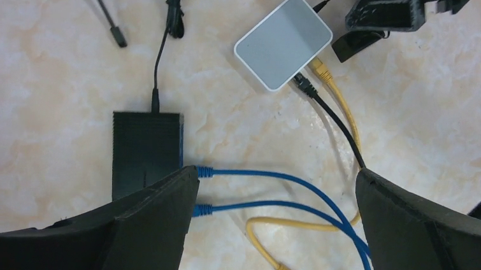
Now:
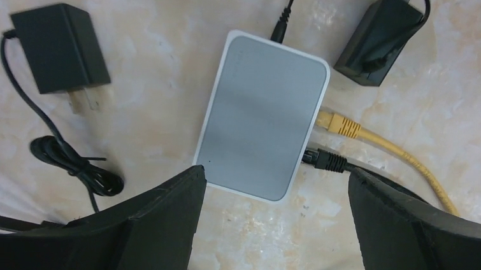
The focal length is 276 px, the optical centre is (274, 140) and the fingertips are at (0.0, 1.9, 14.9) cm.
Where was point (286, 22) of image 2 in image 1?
[322, 6]
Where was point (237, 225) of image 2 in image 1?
[233, 102]
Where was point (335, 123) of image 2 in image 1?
[321, 68]
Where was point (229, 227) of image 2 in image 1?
[227, 100]
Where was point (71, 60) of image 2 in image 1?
out of view
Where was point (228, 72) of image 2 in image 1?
[282, 10]
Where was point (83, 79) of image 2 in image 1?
out of view
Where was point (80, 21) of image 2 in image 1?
out of view
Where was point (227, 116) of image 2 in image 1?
[267, 32]
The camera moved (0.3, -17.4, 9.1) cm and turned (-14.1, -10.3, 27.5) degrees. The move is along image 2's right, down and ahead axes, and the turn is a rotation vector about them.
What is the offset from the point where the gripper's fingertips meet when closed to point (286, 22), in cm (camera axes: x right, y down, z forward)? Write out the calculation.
Same point in image 1: (322, 6)
Lens distortion: small
Without the rotation = (322, 6) rotated by (14.1, 10.3, -27.5) degrees = (285, -117)
Disparity in y = -117 − 22 = -139 px
Pixels from centre = -117 − 140 = -257 px
Depth = (focal length × move down − pixels from centre × move ahead) / disparity = (276 × (-17.4) − (-257) × 9.1) / (-139) = (-4802.4 − (-2338.7)) / (-139) = -2463.7 / (-139) = 17.7 cm
Right of the camera = (x − centre x) × depth / focal length = (286 − 274) × 17.7 / 276 = 0.8 cm
Down from the camera = (y − centre y) × depth / focal length = (22 − 140) × 17.7 / 276 = -7.6 cm
From the fingertips = (right, down, depth) − fingertips = (0.8, -7.6, 17.7) − (0.0, 1.9, 14.9) = (0.8, -9.5, 2.8) cm
Between the fingers? no
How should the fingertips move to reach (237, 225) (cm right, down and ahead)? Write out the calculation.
Same point in image 1: (233, 102)
Lens distortion: small
Without the rotation = (233, 102) rotated by (14.1, 10.3, -27.5) degrees = (250, 46)
Disparity in y = 46 − 225 = -179 px
Pixels from centre = 46 − 140 = -94 px
Depth = (focal length × move down − pixels from centre × move ahead) / disparity = (276 × (-17.4) − (-94) × 9.1) / (-179) = (-4802.4 − (-855.4)) / (-179) = -3947 / (-179) = 22.1 cm
Right of the camera = (x − centre x) × depth / focal length = (237 − 274) × 22.1 / 276 = -3.0 cm
Down from the camera = (y − centre y) × depth / focal length = (225 − 140) × 22.1 / 276 = 6.8 cm
From the fingertips = (right, down, depth) − fingertips = (-3.0, 6.8, 22.1) − (0.0, 1.9, 14.9) = (-3.0, 4.9, 7.2) cm
Between the fingers? no
